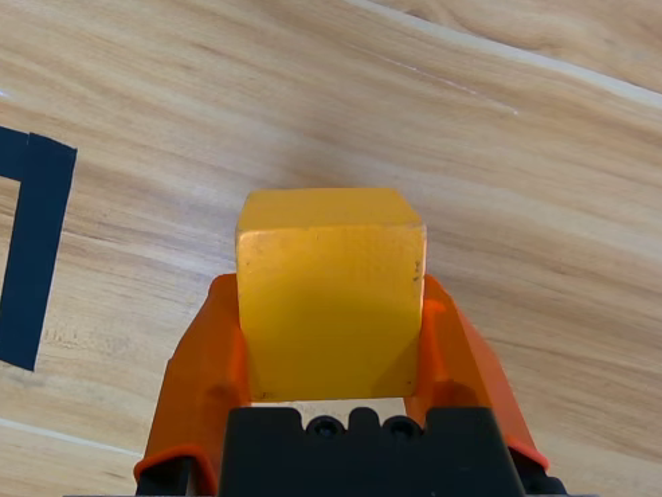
Input: Depth to the surface at (286, 266), please. [m]
Output: 0.107 m.
Input: Tell me the distance from the camera to the surface at (108, 129). [m]
Output: 0.208 m.
Input: Of the surface at (331, 380) and the surface at (606, 215), which has the smaller depth?
Output: The surface at (331, 380).
Input: Say the depth of the surface at (313, 297). [m]
Output: 0.110 m.
Input: how far away is the surface at (2, 462) from the camera in this shot
[m]
Output: 0.236 m.
